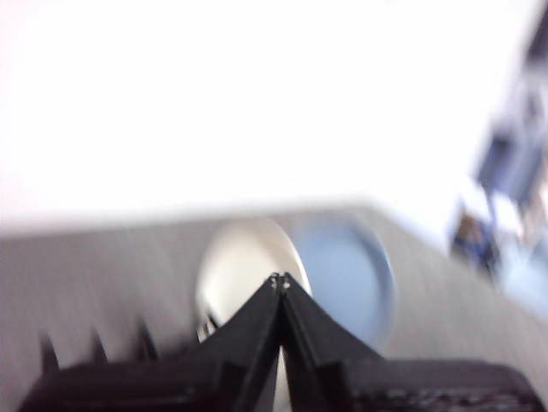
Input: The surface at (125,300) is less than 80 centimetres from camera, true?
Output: yep
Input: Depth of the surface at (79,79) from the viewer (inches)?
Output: 24.7 inches
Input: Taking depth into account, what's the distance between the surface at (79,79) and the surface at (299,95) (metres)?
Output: 0.439 metres
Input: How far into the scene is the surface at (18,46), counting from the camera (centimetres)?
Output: 57.0 centimetres
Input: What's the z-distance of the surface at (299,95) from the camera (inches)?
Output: 34.2 inches
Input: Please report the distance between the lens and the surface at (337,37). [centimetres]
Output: 84.6 centimetres
